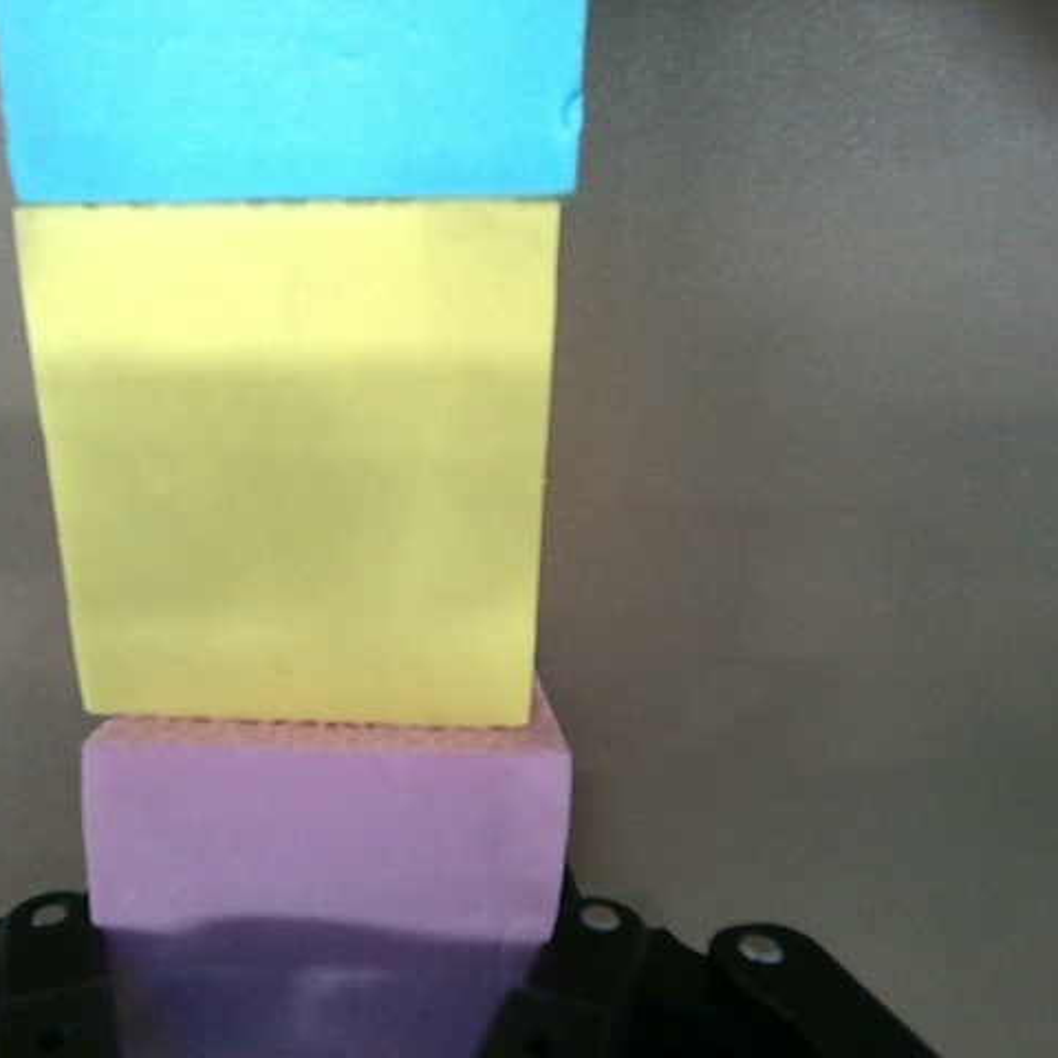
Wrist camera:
The yellow cube at column 294, row 397 width?
2.3 inches
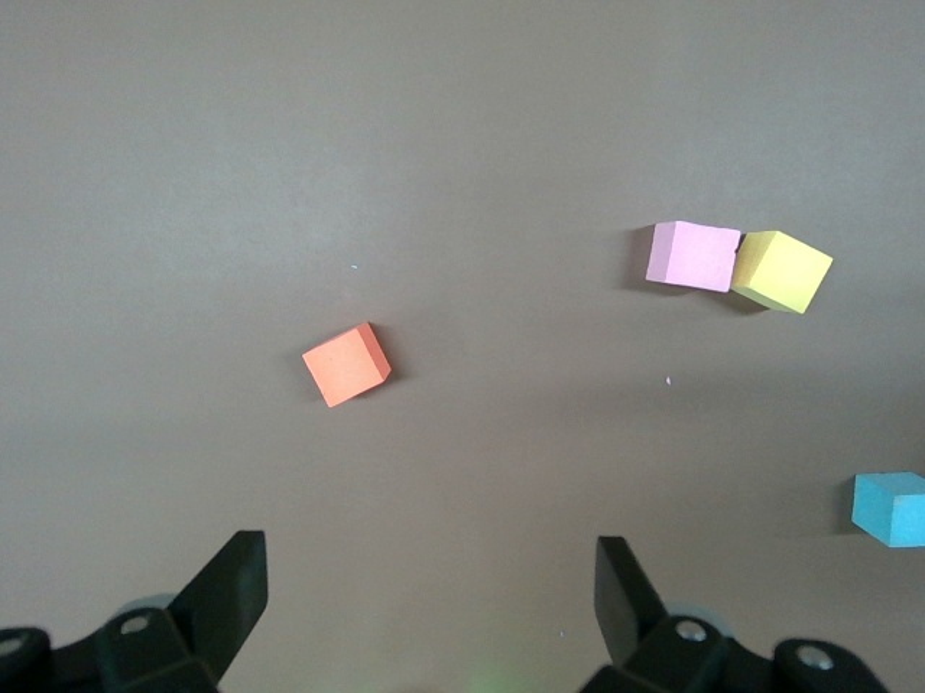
The light pink block at column 691, row 253 width?
3.1 inches
